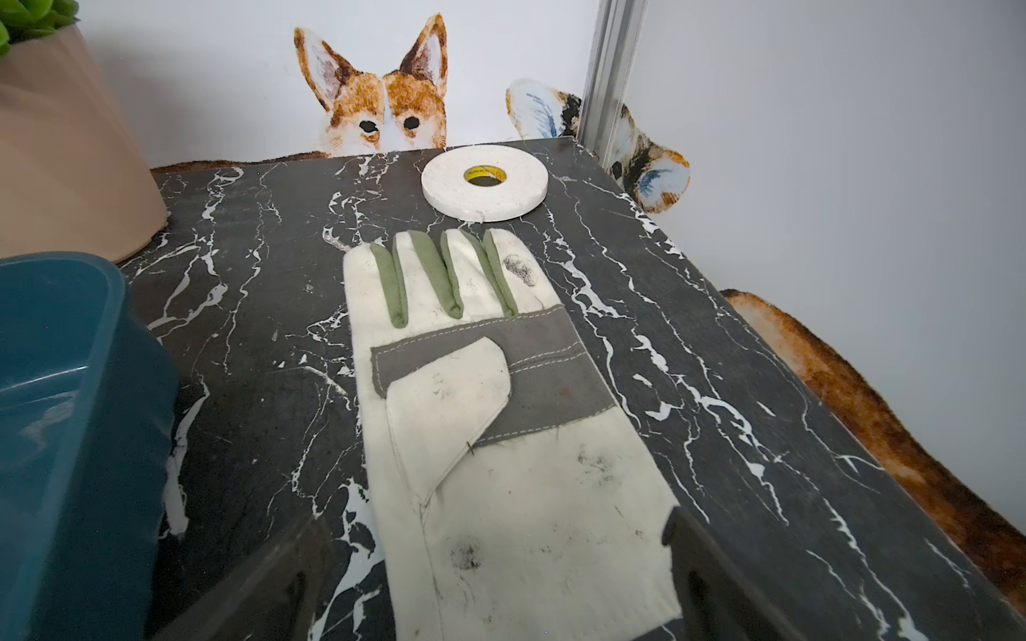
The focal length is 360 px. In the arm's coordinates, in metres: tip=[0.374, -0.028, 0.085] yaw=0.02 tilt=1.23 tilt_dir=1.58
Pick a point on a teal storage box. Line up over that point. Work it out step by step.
Teal storage box: at (87, 372)
Going straight down, the gripper lands at: (494, 585)
Error right in the image: about -0.148 m
Error up in the image: about 0.047 m
Image right, in the arm's axes = (cos(yaw), sin(yaw)) = (cos(0.02), sin(0.02)) = (1.000, 0.020)
Image up, in the arm's axes = (-sin(yaw), cos(yaw)) = (-0.020, 1.000)
Move = error right * image right + error up * image up = -0.148 * (1.000, 0.020) + 0.047 * (-0.020, 1.000) = (-0.149, 0.044) m
Target = tip + move = (0.374, -0.028) + (-0.149, 0.044) = (0.225, 0.016) m
Distance to move = sqrt((-0.149)^2 + 0.044^2) = 0.155 m
Lined up before moving (within 0.02 m)? 0.155 >= 0.02, so no
